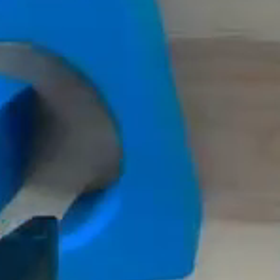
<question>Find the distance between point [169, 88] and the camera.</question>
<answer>It's about 12.1 centimeters away.</answer>
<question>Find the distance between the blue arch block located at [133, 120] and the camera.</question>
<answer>It's about 11.1 centimeters away.</answer>
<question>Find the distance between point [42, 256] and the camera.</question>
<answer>It's about 8.8 centimeters away.</answer>
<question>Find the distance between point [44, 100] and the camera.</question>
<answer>It's about 14.5 centimeters away.</answer>
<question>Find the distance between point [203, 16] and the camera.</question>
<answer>It's about 13.1 centimeters away.</answer>
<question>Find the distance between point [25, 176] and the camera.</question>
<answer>It's about 15.1 centimeters away.</answer>
